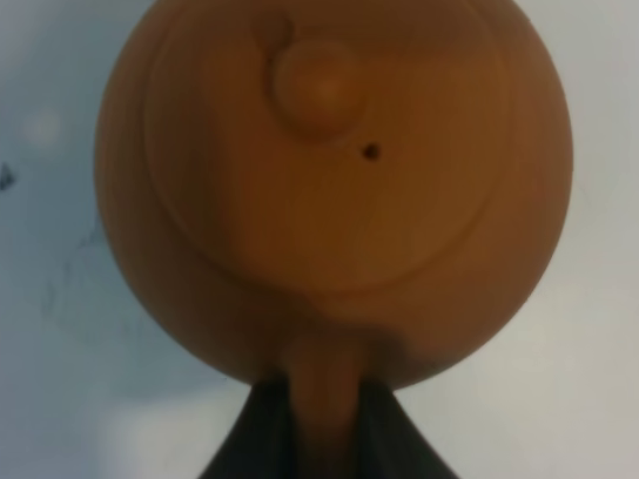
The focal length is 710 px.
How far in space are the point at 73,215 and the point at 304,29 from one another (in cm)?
9.3

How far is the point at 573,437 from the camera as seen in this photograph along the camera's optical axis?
0.177 m

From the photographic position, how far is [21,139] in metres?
0.177

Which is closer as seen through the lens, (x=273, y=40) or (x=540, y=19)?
(x=273, y=40)

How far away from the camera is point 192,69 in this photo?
0.113m

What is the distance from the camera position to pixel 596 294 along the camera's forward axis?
17.6 centimetres

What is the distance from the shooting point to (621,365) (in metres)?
0.176

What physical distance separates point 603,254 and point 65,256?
131 mm

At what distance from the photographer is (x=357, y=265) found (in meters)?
0.105

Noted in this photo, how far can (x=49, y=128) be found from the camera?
0.578 feet

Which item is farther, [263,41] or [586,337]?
[586,337]

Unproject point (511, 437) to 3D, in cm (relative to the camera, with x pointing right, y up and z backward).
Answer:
(4.7, -4.8, -17.7)

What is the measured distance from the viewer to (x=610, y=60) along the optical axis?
0.173 meters

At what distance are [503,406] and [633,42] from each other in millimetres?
92

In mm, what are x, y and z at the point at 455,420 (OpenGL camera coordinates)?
(33, -44, -178)

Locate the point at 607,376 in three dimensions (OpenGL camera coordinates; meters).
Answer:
(0.069, -0.033, -0.176)

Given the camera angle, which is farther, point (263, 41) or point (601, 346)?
point (601, 346)

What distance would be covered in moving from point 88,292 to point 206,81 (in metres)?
0.086

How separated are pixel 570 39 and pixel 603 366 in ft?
0.259

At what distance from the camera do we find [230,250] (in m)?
0.107
